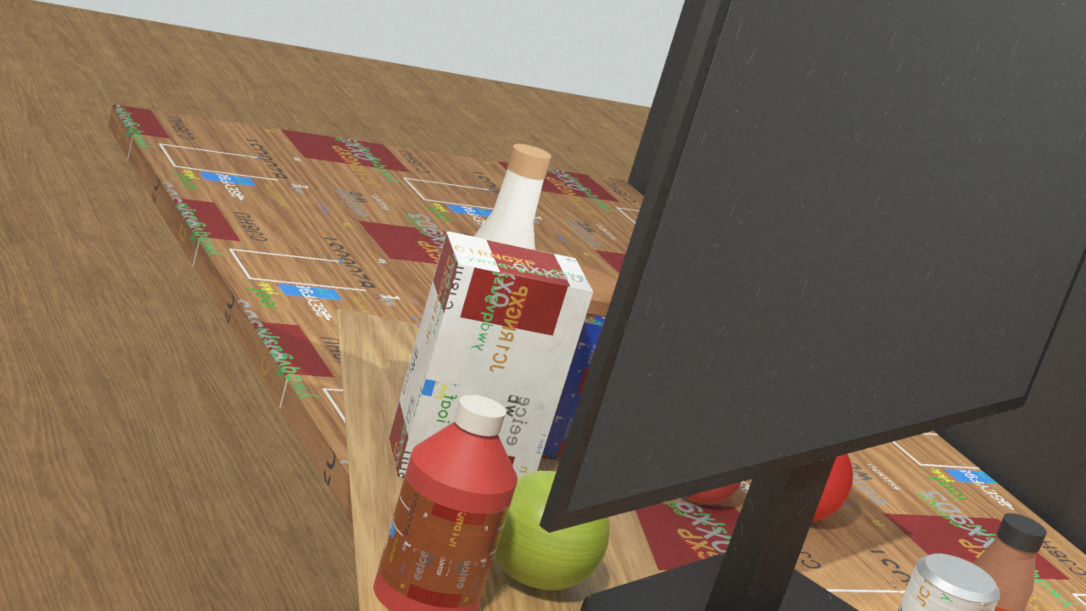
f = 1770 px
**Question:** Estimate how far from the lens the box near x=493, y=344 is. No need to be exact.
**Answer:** 1.3 meters

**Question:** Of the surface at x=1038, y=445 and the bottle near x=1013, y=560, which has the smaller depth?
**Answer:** The bottle near x=1013, y=560

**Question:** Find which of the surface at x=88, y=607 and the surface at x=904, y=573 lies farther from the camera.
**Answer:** The surface at x=88, y=607

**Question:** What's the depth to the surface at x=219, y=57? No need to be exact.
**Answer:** 5.4 meters

